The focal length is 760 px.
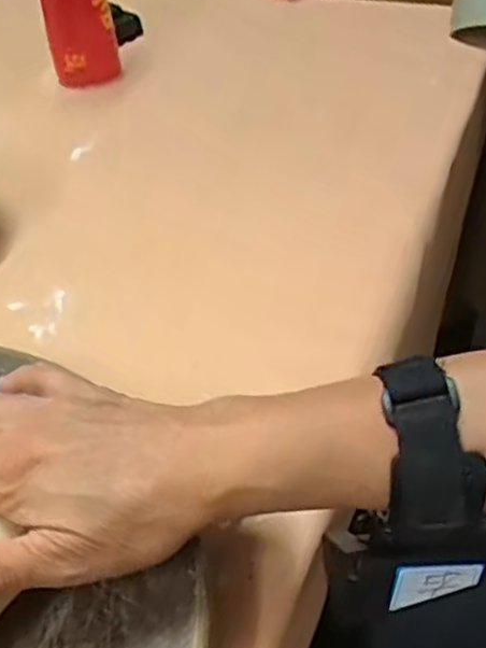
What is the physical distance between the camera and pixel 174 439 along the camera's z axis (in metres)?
0.28

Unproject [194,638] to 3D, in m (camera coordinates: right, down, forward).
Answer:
(-0.019, 0.124, 0.285)

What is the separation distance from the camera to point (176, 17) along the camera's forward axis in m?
0.86

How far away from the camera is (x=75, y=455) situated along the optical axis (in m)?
0.28

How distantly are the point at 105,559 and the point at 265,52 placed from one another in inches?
27.73

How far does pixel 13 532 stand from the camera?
0.909 feet

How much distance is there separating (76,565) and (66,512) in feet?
0.06

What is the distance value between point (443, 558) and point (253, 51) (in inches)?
26.91

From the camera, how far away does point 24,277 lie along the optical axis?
0.54m

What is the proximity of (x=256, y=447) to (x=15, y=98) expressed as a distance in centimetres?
68.8

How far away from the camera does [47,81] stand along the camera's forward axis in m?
0.83

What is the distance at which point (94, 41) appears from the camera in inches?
30.56

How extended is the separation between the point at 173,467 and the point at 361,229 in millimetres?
507

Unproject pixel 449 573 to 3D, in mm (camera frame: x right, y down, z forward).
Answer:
(87, 104, 303)

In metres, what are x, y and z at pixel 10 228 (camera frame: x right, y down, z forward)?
(-0.170, -0.065, 0.586)

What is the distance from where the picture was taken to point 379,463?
0.27 metres

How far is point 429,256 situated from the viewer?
73.8cm
